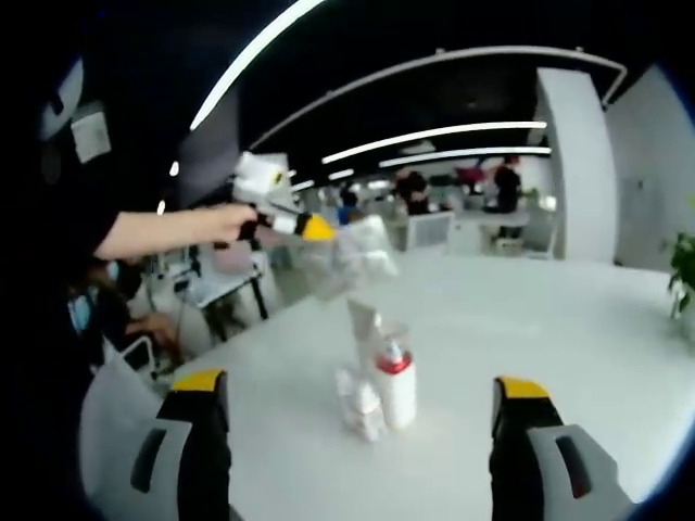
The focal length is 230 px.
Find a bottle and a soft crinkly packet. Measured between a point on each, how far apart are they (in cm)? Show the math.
Bottle: pixel (394, 379), depth ≈ 24.4 cm
Soft crinkly packet: pixel (349, 263), depth ≈ 38.2 cm
Difference across the image ≈ 15.0 cm
Depth difference = 38.2 − 24.4 = 13.8 cm
Total distance = √(difference across the image² + depth difference²) = √(15.0² + 13.8²) = 20.4 cm
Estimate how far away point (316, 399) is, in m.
0.36
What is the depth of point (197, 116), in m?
1.64
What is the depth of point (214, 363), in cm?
47.8
